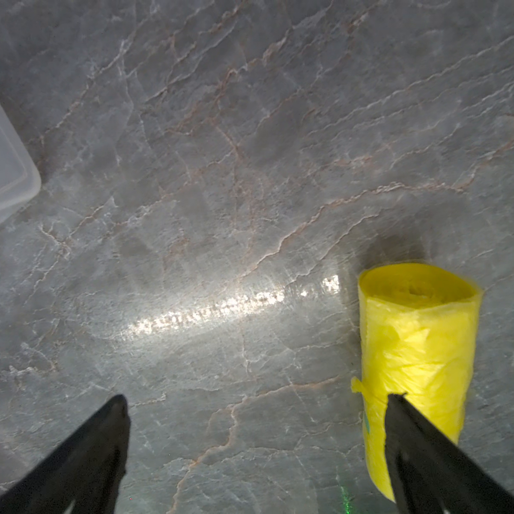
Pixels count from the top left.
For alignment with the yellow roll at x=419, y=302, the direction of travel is right.
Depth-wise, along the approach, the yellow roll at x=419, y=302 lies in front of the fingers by 39 mm.
